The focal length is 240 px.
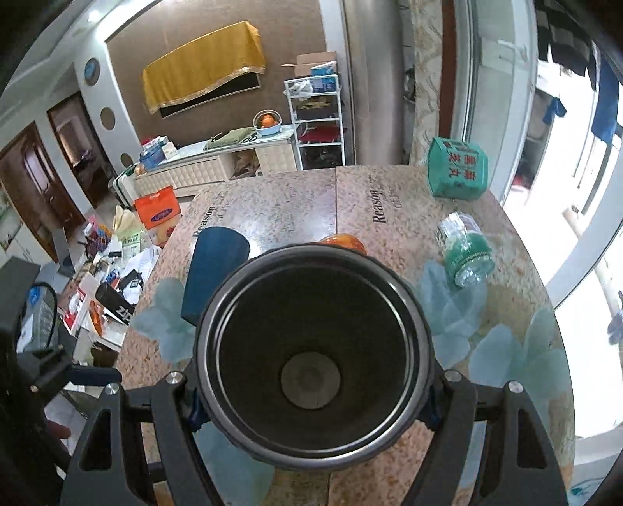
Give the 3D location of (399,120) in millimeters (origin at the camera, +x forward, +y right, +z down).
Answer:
(1285, 556, -942)

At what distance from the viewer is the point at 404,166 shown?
0.45 metres

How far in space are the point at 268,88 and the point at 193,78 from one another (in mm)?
656

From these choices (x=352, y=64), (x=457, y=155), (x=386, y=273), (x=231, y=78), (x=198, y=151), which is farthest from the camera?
(x=198, y=151)

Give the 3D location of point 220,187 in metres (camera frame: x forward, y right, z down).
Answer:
(0.495, -0.215, -0.177)

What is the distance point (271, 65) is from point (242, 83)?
0.28m

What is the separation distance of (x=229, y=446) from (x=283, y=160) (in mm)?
1681

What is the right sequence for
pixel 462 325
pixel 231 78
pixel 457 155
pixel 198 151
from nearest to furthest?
pixel 462 325, pixel 457 155, pixel 231 78, pixel 198 151

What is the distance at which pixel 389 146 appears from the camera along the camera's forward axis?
138.7cm

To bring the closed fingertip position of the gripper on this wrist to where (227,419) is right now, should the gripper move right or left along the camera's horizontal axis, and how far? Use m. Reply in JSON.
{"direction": "left", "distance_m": 0.028}

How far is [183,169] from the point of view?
168.8 centimetres

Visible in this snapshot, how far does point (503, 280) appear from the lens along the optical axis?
0.26 m

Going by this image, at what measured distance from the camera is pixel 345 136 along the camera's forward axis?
148.0cm

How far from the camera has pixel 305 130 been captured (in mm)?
1597

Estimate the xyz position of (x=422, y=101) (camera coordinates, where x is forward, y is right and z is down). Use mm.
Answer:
(1017, 610, -927)

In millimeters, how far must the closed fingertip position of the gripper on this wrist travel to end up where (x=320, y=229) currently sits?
246

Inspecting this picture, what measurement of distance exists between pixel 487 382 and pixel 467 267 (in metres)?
0.13

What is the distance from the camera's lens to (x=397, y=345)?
7.9cm

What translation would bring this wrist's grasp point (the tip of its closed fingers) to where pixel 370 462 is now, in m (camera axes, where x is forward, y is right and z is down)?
(0.031, 0.051, 0.146)

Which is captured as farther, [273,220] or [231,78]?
[231,78]

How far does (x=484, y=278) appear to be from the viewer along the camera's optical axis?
26.3 cm

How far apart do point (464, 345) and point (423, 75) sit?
1.37m

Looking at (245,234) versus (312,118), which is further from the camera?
(312,118)

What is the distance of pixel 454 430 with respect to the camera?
0.150ft

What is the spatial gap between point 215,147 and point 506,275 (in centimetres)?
188.1

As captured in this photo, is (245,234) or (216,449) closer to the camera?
(216,449)

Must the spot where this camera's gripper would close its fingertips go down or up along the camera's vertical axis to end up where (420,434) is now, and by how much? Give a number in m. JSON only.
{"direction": "down", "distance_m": 0.125}
